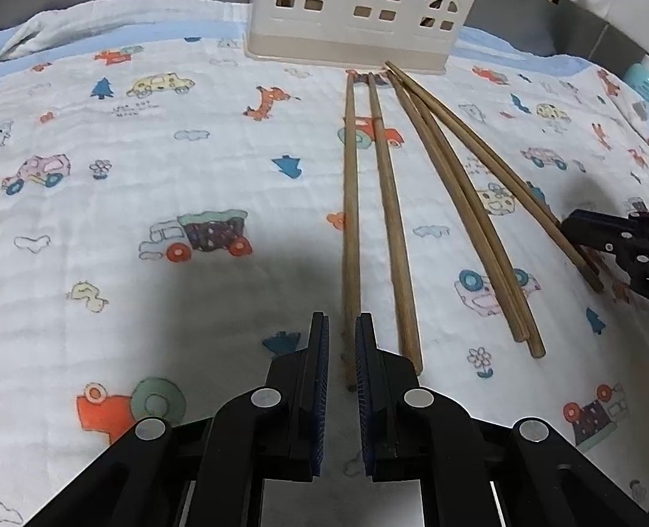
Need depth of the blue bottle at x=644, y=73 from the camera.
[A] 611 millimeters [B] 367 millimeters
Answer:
B
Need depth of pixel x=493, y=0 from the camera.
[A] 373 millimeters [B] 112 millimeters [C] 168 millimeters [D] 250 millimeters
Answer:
A
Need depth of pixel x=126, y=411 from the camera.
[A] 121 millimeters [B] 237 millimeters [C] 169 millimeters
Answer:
A
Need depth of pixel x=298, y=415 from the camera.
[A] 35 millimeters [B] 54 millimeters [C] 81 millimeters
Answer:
C
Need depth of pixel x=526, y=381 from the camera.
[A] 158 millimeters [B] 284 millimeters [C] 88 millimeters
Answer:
A
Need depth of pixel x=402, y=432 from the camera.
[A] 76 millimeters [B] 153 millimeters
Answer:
A
